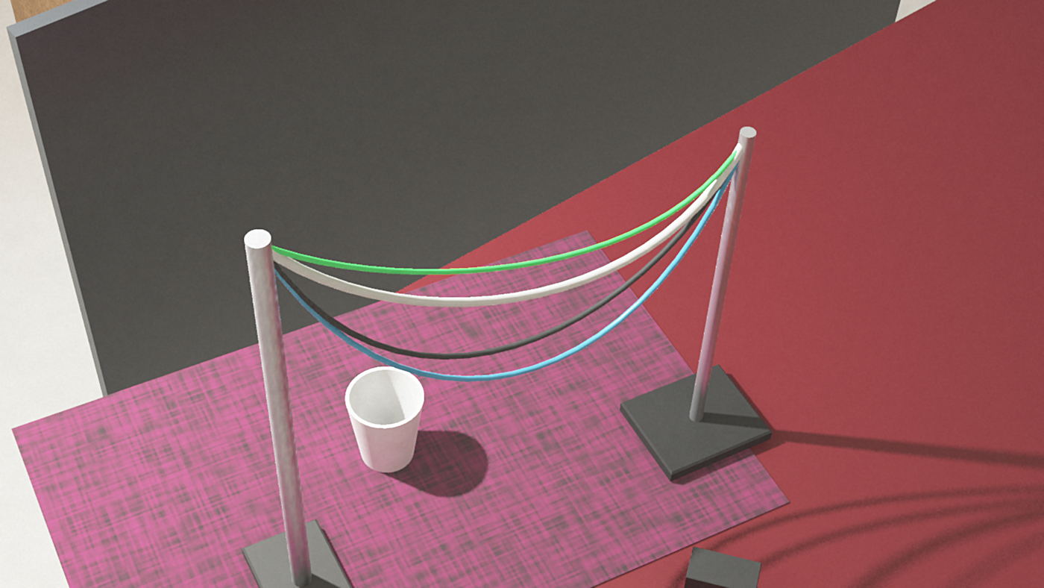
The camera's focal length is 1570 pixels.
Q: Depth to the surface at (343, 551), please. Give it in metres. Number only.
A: 1.46
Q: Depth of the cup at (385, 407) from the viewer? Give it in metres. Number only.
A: 1.53
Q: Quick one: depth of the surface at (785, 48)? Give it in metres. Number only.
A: 2.50
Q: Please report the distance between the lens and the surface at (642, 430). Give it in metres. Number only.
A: 1.55
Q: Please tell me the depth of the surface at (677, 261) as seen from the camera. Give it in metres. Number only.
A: 1.36
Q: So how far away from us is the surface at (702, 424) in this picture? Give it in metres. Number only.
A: 1.56
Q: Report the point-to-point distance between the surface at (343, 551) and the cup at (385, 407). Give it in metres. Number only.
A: 0.15
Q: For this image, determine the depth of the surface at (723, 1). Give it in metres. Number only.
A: 2.31
